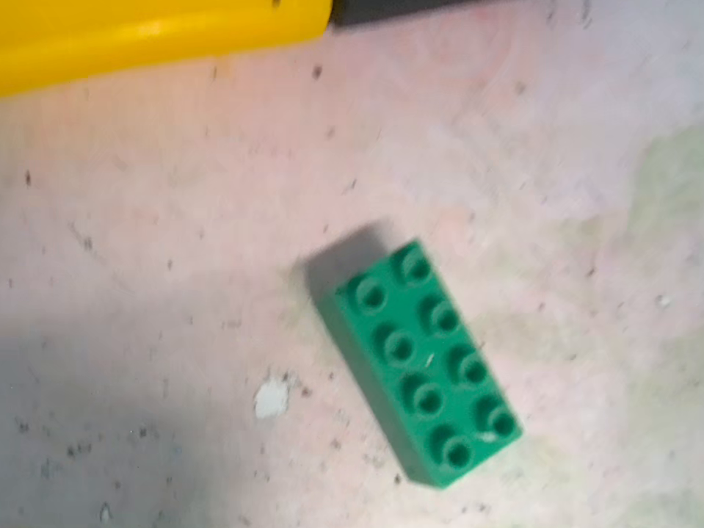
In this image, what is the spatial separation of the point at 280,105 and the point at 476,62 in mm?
75

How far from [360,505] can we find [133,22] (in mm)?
145

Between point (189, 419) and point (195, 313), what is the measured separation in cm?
3.2

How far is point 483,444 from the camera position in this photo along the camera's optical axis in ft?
0.499

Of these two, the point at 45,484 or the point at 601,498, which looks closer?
the point at 45,484

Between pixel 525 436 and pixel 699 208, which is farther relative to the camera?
pixel 699 208

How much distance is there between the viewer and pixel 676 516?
0.626 ft

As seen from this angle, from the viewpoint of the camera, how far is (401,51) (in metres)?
0.201

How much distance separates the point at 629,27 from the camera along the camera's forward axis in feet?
0.773

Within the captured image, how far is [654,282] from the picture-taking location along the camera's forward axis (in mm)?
212

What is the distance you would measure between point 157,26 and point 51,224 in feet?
0.205

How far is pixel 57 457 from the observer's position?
12.6cm

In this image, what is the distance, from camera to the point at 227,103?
0.174 meters

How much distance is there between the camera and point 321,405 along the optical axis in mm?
158

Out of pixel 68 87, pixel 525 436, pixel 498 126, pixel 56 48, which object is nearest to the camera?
pixel 56 48

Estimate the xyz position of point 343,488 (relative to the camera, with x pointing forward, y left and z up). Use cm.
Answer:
(15.3, 0.3, -6.8)

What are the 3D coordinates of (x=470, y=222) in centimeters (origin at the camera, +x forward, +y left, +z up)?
(19.3, -3.8, 1.1)

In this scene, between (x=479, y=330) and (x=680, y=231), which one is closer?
(x=479, y=330)

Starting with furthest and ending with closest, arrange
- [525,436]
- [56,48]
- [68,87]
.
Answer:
[525,436]
[68,87]
[56,48]

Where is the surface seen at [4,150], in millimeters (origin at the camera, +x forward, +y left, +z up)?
(145, 110, 35)

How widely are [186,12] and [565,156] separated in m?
0.143

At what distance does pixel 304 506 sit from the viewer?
148 millimetres
